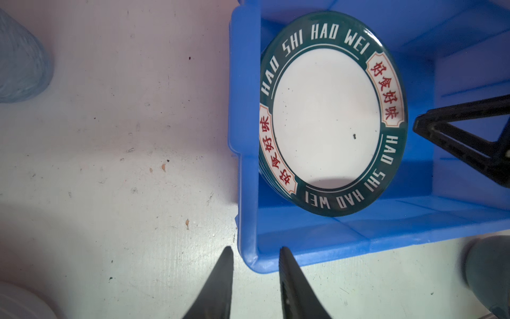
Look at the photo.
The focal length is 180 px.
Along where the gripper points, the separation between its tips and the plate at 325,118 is 14.4 cm.
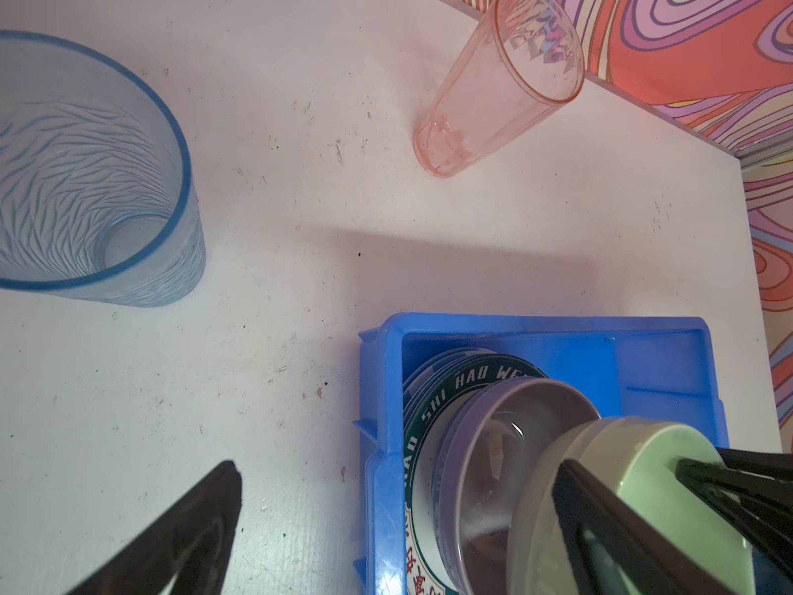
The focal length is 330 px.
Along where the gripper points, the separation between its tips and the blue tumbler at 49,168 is 11.1 cm.
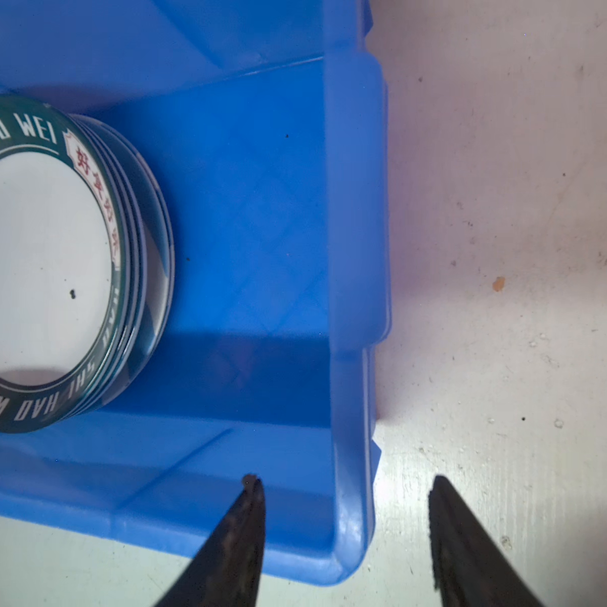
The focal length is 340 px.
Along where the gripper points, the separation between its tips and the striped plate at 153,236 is 14.7 cm.
